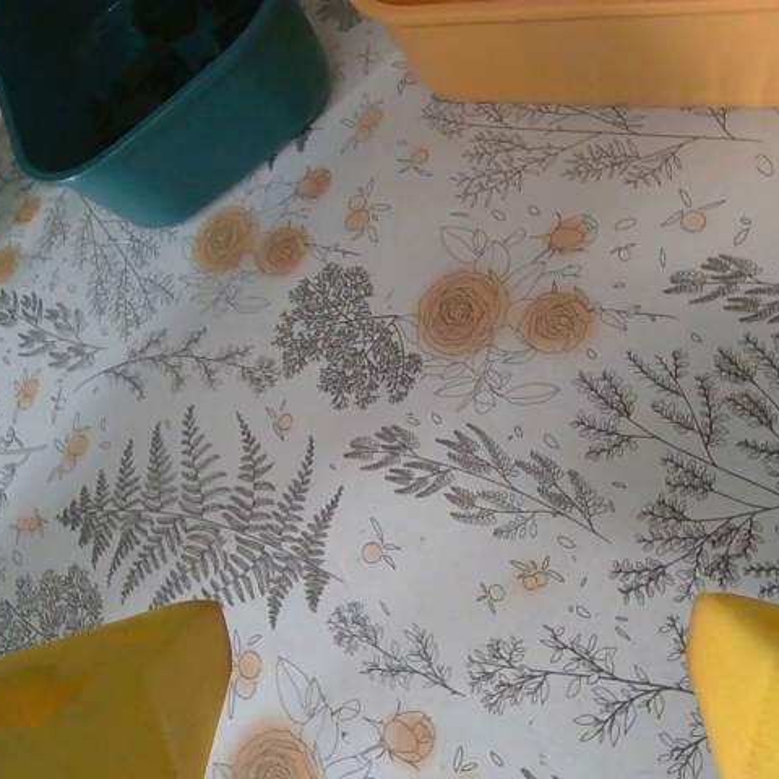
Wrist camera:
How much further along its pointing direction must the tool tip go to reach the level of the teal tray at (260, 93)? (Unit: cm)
25.9cm
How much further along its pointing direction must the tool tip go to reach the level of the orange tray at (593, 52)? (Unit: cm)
19.6cm
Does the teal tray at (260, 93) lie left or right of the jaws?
Left
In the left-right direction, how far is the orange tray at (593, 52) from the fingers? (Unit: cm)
Right by 5.4cm
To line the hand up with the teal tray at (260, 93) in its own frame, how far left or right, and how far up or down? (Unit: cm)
Left by 8.9cm, up by 7.3cm
